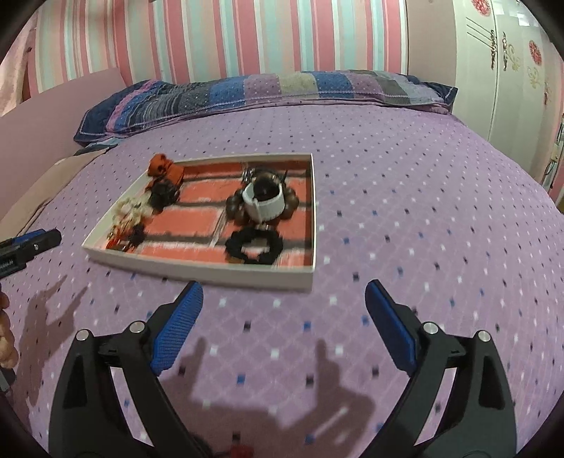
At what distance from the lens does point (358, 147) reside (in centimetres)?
44.7

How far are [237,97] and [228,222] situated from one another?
78.0 cm

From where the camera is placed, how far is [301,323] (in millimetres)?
174

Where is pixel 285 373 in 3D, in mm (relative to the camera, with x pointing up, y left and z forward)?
(-115, -3, 139)

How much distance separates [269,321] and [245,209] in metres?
0.141

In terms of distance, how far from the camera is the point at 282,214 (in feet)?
0.884

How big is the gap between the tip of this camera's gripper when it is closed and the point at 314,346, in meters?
0.073

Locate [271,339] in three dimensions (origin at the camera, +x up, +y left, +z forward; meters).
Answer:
(-0.096, 0.009, 0.164)

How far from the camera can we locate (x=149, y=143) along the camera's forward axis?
0.660m

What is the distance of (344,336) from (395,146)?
46.4cm

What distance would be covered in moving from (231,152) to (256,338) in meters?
0.403

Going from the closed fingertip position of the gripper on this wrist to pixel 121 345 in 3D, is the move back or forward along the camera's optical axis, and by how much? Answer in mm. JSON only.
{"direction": "back", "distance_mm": 74}

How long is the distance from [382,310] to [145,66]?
1980 millimetres

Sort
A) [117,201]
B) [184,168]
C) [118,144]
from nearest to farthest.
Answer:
[117,201], [184,168], [118,144]

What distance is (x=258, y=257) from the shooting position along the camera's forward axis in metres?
0.225

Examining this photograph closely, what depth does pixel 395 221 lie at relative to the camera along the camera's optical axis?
263mm

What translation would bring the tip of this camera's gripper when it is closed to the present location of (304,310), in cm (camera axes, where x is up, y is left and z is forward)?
(-4.0, -1.9, 5.5)

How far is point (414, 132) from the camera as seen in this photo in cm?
54.3

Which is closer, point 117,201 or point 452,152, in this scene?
point 117,201

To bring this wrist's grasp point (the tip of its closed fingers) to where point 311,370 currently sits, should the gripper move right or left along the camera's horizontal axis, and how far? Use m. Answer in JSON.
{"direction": "right", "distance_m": 0.022}

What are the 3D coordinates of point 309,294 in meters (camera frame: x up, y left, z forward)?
(-0.066, -0.026, 0.197)

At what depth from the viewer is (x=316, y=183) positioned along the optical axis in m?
0.342

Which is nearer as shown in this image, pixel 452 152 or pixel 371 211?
pixel 371 211

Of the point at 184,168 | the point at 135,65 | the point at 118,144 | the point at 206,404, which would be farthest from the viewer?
the point at 135,65

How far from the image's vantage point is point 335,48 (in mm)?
1107

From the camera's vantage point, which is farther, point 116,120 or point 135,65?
point 135,65

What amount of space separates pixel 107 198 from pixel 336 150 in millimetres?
537
